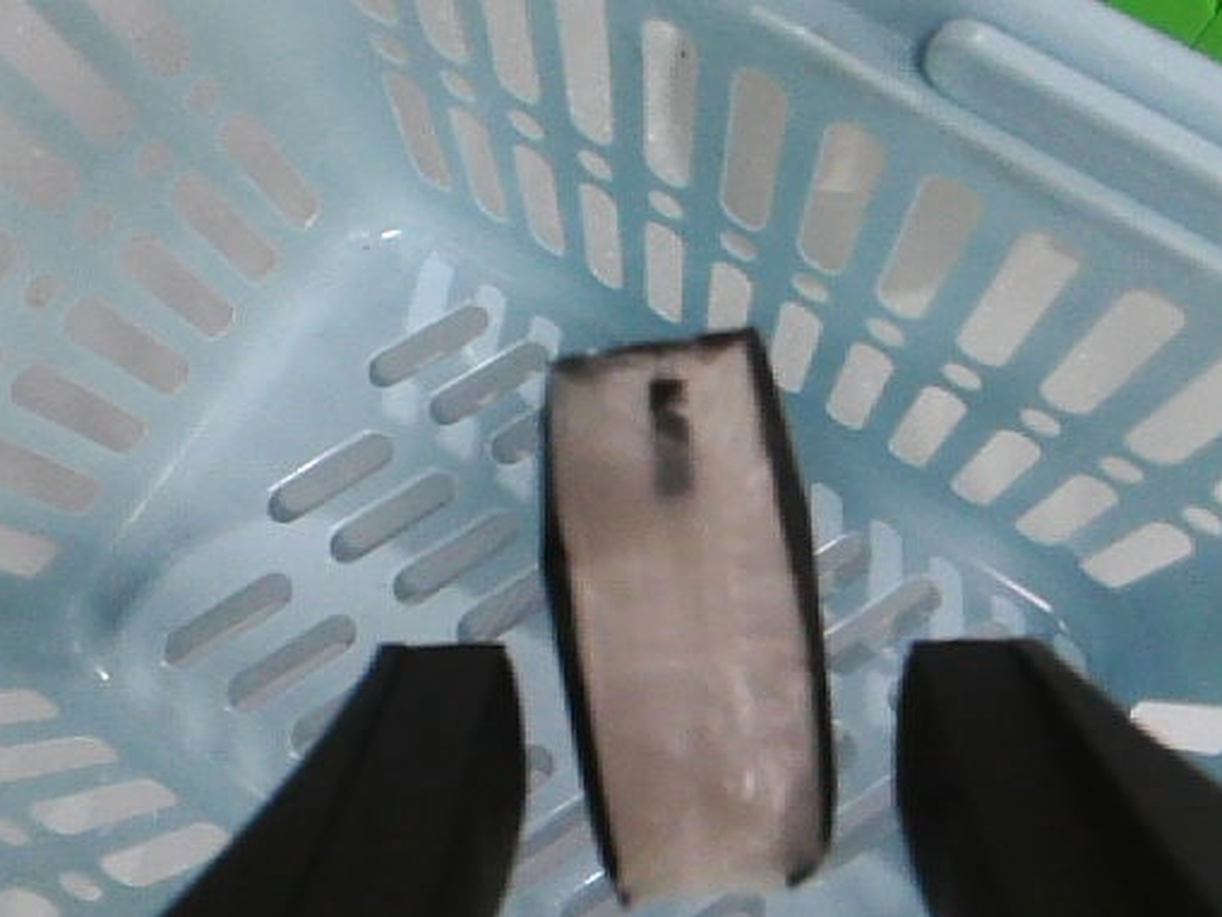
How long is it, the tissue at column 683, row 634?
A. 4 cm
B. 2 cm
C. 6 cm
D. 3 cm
C.

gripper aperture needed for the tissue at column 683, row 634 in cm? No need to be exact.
3 cm.

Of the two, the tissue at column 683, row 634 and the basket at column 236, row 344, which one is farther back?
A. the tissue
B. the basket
B.

